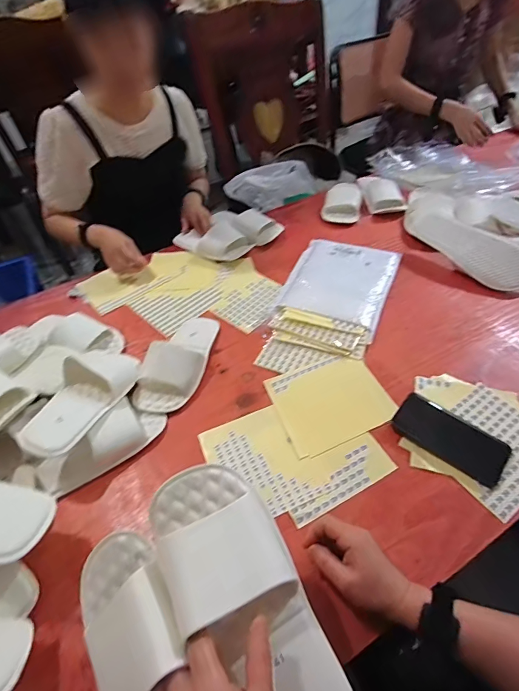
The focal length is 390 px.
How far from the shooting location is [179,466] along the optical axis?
1.967 feet

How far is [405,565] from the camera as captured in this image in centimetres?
47.9

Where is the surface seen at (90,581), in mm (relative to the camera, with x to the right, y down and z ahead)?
(-170, 238, 397)

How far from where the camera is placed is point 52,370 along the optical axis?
68.6 centimetres

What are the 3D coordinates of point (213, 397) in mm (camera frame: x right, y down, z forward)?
(-79, 90, 677)

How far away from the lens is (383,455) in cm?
57.1

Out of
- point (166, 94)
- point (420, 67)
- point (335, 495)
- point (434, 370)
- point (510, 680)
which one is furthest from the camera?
point (420, 67)

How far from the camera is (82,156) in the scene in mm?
899

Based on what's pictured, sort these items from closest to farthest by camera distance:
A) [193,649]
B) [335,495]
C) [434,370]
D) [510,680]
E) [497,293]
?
[193,649] → [510,680] → [335,495] → [434,370] → [497,293]

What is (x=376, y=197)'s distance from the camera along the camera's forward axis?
3.558 feet

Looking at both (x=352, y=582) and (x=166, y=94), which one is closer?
(x=352, y=582)

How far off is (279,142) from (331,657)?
132.8 cm

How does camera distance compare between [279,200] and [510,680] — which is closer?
[510,680]

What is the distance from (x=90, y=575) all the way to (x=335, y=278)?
67.9 centimetres

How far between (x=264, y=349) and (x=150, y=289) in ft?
1.10

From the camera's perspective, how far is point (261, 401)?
2.154ft

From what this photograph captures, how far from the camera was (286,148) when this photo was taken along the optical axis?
1.26m

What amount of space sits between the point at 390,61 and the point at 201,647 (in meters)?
1.52

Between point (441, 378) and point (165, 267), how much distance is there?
0.67 meters

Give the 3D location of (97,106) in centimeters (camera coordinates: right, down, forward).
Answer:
(-35.9, -53.1, 86.7)

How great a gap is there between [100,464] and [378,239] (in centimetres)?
80.0

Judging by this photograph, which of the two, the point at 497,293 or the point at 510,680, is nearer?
the point at 510,680

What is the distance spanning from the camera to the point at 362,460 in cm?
57.1
